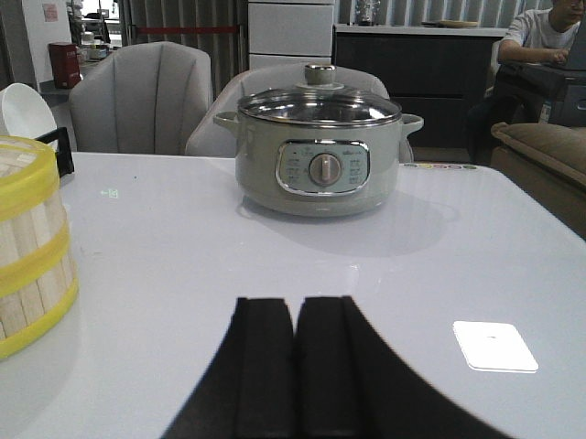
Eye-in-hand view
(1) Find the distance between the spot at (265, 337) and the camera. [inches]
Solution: The camera is 3.8in from the spot at (265, 337).
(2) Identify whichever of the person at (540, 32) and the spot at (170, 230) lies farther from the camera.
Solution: I think the person at (540, 32).
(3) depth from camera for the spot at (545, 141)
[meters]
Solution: Around 1.417m.
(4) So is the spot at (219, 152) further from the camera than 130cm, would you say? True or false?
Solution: false
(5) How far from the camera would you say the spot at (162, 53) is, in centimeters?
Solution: Estimated at 149.2cm.
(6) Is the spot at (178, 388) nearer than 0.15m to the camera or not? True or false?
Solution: false
